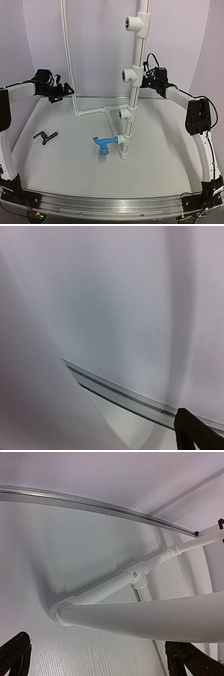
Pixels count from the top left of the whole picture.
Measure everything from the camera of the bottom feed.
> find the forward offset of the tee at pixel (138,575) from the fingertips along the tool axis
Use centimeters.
That'd be 22.1 cm.
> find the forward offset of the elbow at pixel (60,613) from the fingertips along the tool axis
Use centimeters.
That'd be 9.1 cm.
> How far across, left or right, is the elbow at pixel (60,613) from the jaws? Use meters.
Just about 0.053 m to the left.
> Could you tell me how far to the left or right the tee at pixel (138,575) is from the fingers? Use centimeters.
8.1 cm to the right, roughly.
